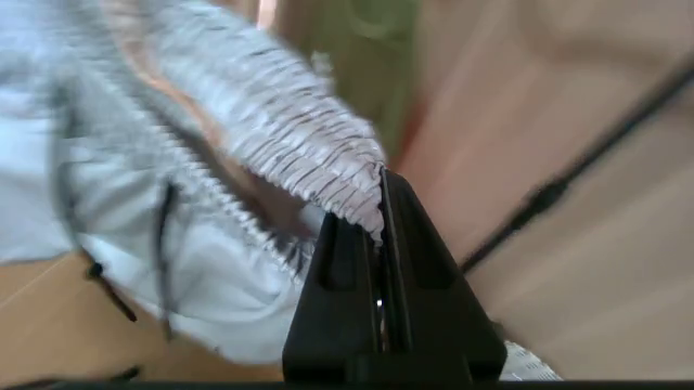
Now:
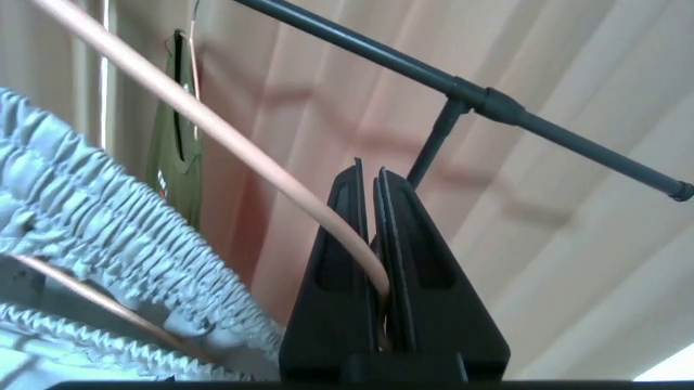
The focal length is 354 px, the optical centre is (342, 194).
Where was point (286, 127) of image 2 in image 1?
[471, 16]
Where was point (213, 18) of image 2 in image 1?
out of view
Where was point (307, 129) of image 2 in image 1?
[496, 21]
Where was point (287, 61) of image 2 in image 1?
out of view
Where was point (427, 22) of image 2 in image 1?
out of view
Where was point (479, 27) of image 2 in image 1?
out of view
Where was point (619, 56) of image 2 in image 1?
out of view
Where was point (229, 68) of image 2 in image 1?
out of view
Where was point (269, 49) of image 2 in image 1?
out of view
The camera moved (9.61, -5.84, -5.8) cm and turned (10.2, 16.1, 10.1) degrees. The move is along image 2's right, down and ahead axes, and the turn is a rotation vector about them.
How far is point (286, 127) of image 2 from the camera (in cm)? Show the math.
Match in image 1: (471, 16)
Lens distortion: small
Corrected for the turn = (471, 16) rotated by (-10.2, -16.1, -10.1) degrees = (338, 86)
Shift in x = 338 - 286 = 52 px
Pixels from centre = 338 - 342 = -4 px
Depth = (focal length * move right - pixels from centre * move ahead) / shift = (354 * 9.61 - (-4) * (-5.8)) / 52 = (3401.94 - 23.2) / 52 = 3378.74 / 52 = 65.0 cm
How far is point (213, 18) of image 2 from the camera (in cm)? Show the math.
Match in image 1: out of view, so can't triangulate
Estimated depth: about 52.9 cm
